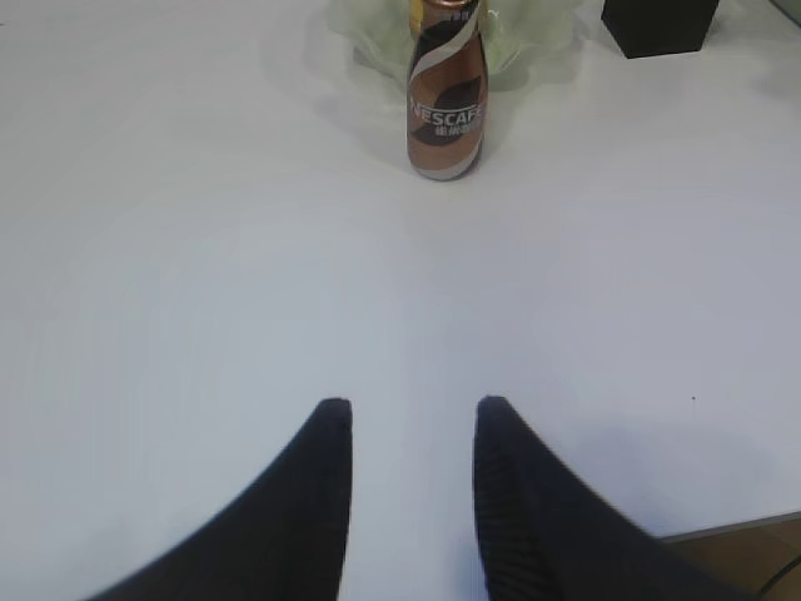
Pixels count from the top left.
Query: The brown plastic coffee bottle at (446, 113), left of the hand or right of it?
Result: right
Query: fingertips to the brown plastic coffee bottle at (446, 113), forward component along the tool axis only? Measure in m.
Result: 0.332
